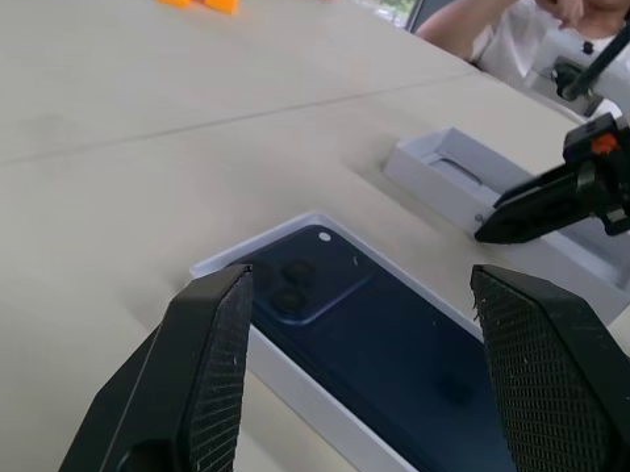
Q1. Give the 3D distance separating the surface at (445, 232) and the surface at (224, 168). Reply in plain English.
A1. Straight line: 14.3 cm.

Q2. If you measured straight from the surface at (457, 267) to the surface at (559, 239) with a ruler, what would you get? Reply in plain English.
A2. Roughly 10.9 cm.

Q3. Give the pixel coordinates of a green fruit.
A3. I don't see a green fruit.

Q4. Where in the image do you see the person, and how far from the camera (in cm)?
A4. (591, 12), 87.4 cm

